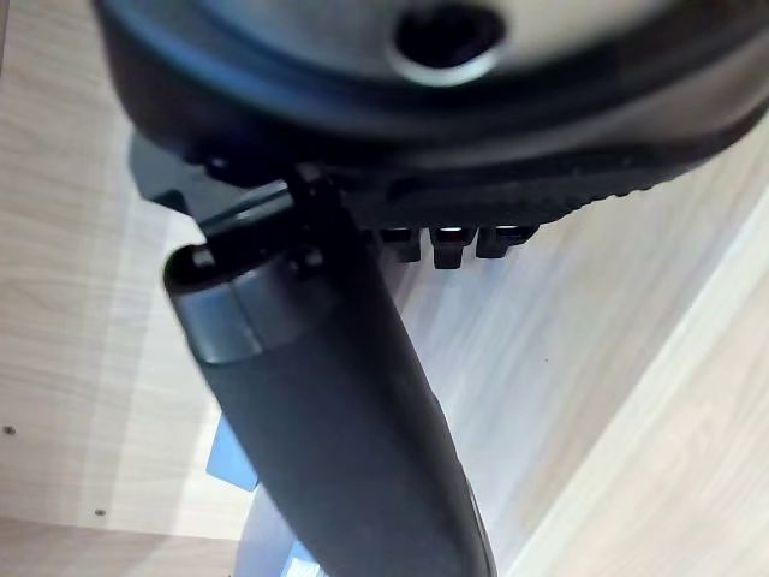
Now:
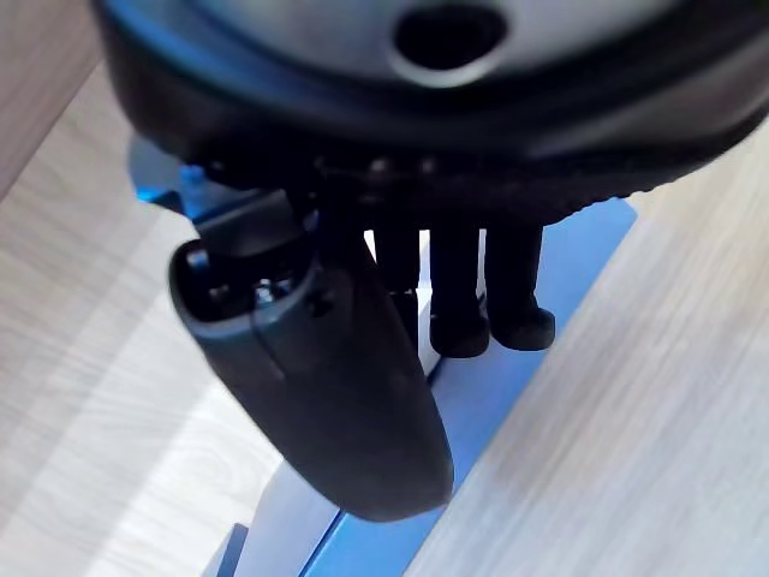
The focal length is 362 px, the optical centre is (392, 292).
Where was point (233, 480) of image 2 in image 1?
hidden
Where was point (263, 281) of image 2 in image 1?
moved
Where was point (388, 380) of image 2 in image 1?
on the gripper
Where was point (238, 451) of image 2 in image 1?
hidden
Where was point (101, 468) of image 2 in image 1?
hidden
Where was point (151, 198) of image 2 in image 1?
on the gripper
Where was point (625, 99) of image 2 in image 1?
on the gripper
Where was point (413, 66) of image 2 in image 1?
on the gripper
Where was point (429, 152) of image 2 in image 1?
on the gripper
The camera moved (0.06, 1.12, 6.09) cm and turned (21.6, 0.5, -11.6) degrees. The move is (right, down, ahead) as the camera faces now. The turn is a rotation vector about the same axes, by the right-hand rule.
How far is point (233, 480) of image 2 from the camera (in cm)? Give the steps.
Same point in image 1: hidden, so can't triangulate
Depth by eye ≈ 34.3 cm
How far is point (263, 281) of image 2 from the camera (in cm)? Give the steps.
Same point in image 1: it moved, so can't triangulate
Depth by eye ≈ 5.4 cm
